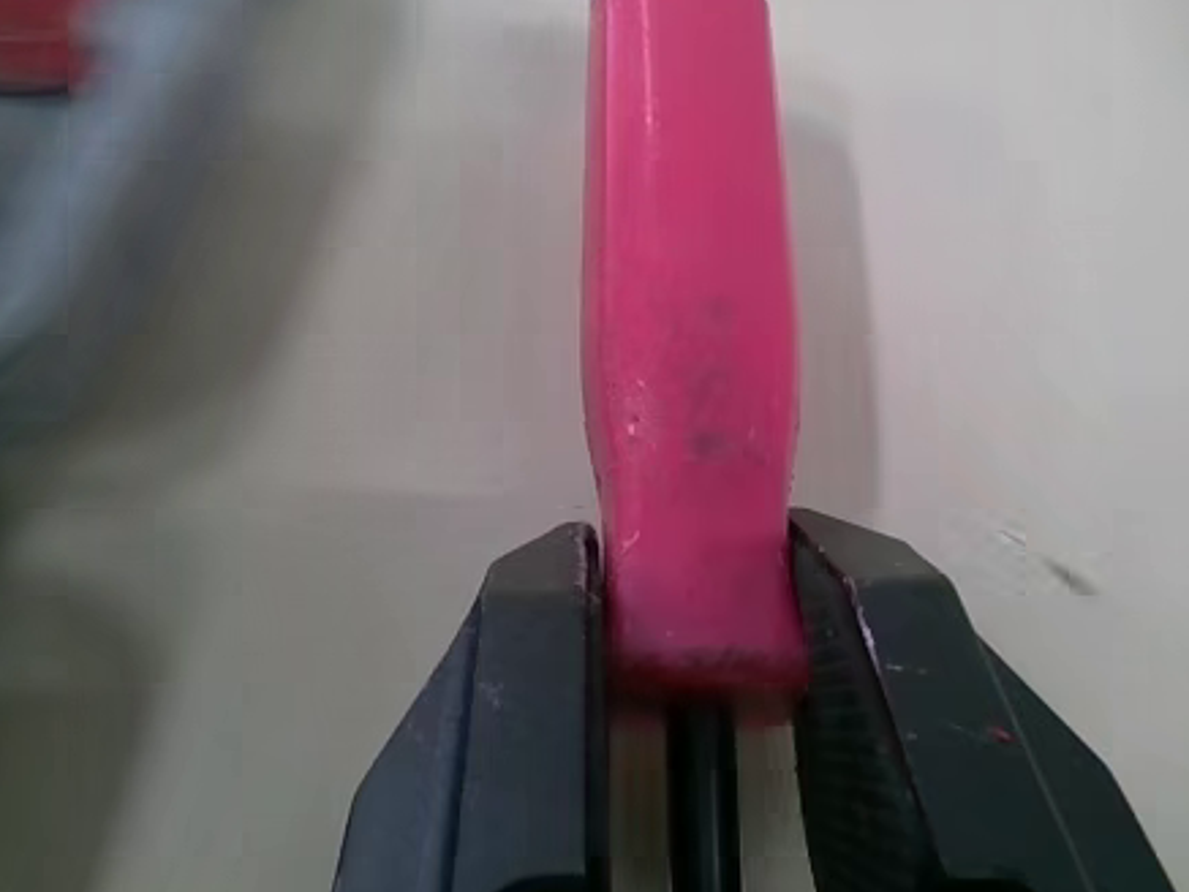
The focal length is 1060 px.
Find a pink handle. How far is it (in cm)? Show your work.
Pixel: (689, 308)
Opposite edges: (584, 326), (793, 320)
Span in the image = sqrt((793 - 584)^2 + (326 - 320)^2) = 209 px
Actual span: about 2.0 cm
Depth = focal length * actual span / span in the image = 1060 * 2.0 / 209 = 10.1 cm
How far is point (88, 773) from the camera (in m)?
0.086
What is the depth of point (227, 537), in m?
0.099
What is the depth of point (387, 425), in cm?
10.5
